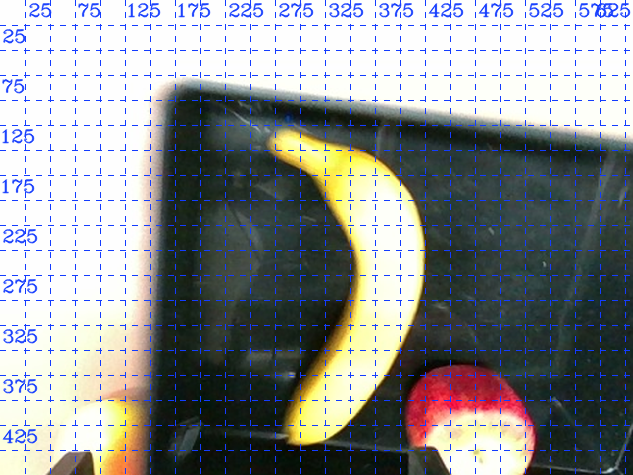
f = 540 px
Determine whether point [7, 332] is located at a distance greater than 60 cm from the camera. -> no
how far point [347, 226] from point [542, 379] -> approximately 17.8 cm
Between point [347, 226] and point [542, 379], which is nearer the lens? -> point [347, 226]
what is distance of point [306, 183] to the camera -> approximately 31.0 cm
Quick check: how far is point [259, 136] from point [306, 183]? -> approximately 3.7 cm
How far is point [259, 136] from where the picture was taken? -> approximately 30.1 cm
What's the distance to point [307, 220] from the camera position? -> approximately 31.6 cm
